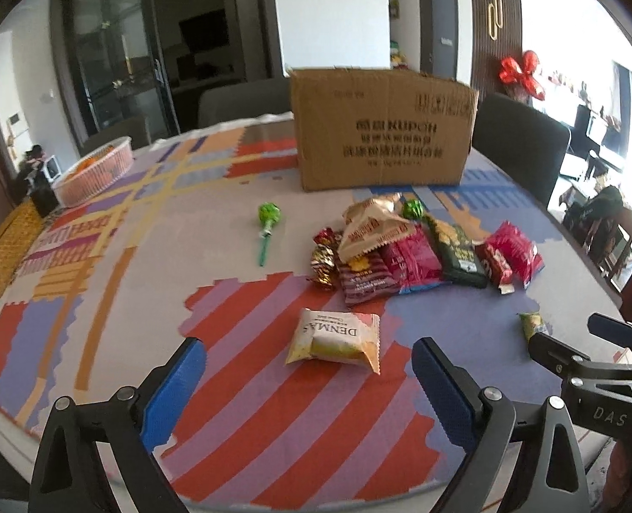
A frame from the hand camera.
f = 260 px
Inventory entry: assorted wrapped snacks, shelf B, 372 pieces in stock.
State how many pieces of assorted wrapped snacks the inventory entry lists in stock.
372 pieces
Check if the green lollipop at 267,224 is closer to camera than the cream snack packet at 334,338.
No
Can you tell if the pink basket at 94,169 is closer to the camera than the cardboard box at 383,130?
No
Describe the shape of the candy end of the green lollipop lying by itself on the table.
It is roughly round, like a small ball.
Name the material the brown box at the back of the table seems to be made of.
Corrugated cardboard
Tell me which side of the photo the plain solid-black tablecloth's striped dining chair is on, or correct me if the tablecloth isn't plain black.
The tablecloth isn't plain black; it has a multicoloured pattern with stripes.
